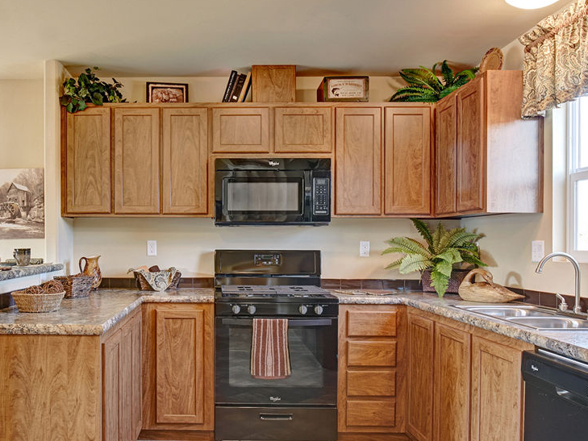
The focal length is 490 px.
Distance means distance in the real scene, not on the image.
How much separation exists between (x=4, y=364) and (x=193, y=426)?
146 centimetres

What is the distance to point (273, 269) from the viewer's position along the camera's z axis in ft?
11.8

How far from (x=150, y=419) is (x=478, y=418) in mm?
1888

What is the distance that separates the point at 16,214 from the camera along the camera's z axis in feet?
11.2

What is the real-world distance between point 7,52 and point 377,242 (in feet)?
9.34

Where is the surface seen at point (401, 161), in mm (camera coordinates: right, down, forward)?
(709, -392, 3492)

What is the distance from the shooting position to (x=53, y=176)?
316 cm

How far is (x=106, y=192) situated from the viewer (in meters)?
3.27

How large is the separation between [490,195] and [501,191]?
7 cm

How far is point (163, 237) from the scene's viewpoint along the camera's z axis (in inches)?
142

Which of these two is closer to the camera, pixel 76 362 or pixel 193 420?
pixel 76 362

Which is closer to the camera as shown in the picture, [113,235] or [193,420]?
[193,420]

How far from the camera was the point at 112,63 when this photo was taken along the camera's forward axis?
3310 mm

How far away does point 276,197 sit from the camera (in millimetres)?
3368

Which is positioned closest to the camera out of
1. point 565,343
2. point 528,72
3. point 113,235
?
point 565,343

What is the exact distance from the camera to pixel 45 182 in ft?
10.4

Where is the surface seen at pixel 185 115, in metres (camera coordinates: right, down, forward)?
(-0.75, -0.71, 3.34)

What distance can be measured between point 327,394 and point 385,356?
0.44m

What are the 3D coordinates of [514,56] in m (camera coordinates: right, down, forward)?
(1.31, -0.99, 3.23)

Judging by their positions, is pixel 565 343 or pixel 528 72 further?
pixel 528 72

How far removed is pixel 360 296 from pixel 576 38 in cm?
172

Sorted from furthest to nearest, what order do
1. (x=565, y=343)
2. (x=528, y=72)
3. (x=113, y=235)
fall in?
1. (x=113, y=235)
2. (x=528, y=72)
3. (x=565, y=343)

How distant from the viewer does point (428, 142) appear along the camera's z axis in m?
3.51
